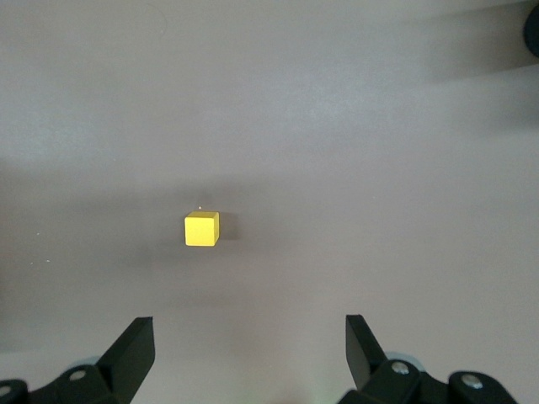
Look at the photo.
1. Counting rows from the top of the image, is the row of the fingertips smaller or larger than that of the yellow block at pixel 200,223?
larger
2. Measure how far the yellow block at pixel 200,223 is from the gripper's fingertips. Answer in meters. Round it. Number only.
0.39
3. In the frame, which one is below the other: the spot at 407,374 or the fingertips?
the spot at 407,374
